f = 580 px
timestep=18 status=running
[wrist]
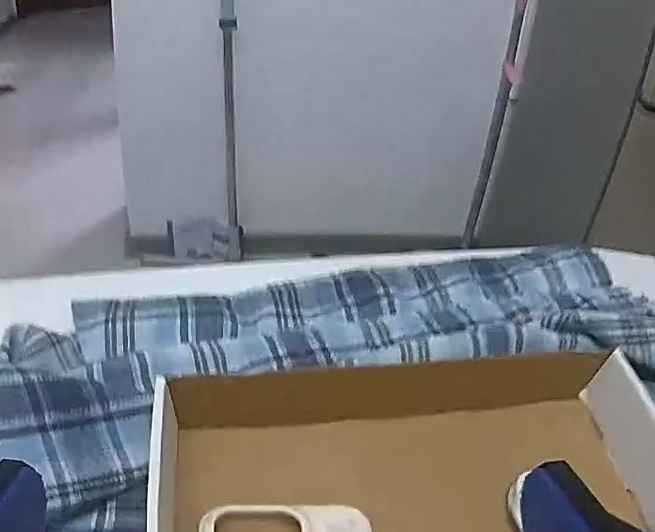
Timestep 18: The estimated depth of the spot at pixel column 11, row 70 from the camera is 257 centimetres.
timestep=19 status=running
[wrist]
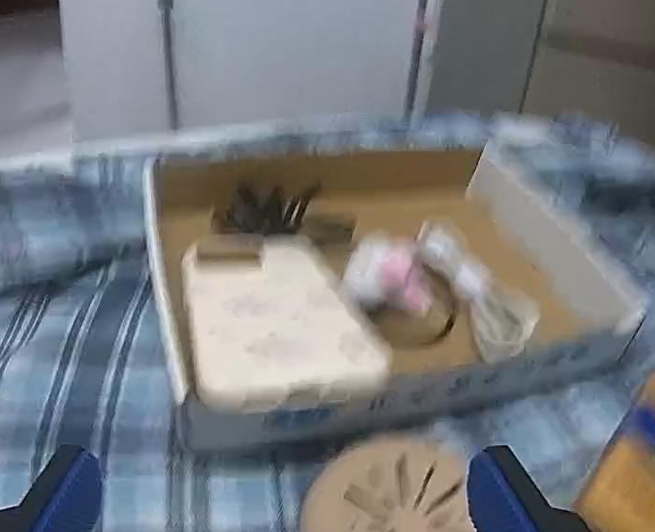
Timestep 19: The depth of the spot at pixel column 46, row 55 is 276 centimetres.
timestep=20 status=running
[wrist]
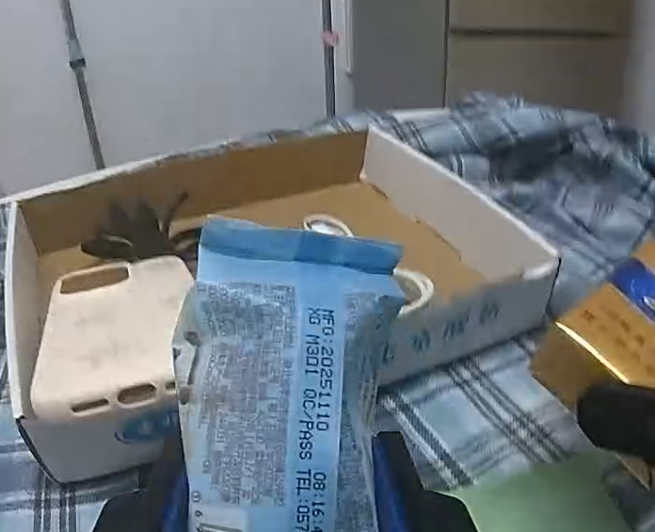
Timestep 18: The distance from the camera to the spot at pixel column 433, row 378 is 27 centimetres.
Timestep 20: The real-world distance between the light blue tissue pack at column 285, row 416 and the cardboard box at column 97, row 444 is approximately 12 centimetres.
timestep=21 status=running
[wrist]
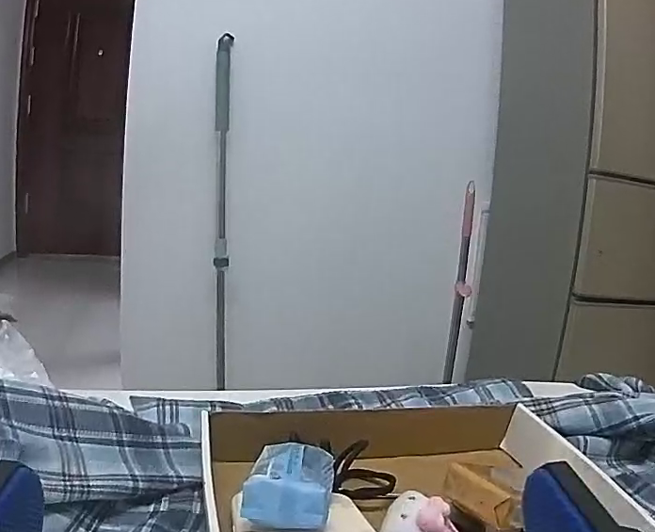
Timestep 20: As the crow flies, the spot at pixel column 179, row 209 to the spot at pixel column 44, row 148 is 114 centimetres.
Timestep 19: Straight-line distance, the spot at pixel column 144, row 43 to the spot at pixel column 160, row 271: 121 centimetres.
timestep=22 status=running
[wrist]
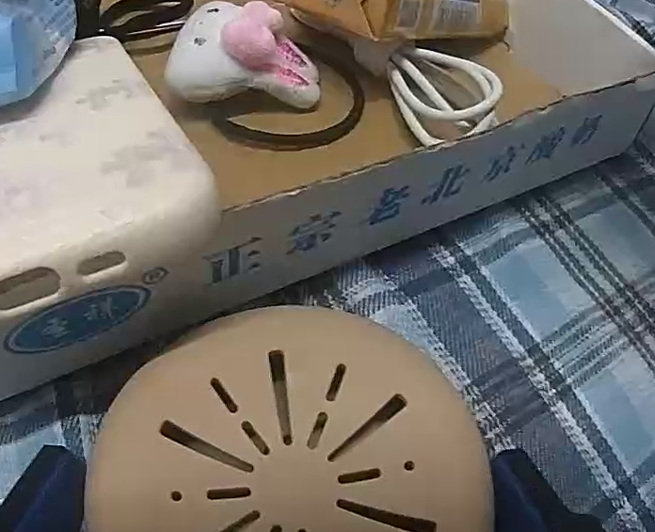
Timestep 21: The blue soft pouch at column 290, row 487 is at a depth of 26 centimetres.
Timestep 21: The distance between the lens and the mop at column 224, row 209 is 140 centimetres.
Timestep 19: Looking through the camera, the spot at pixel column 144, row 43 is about 128 centimetres away.
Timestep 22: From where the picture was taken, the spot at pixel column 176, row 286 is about 11 centimetres away.
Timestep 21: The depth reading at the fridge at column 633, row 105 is 101 centimetres.
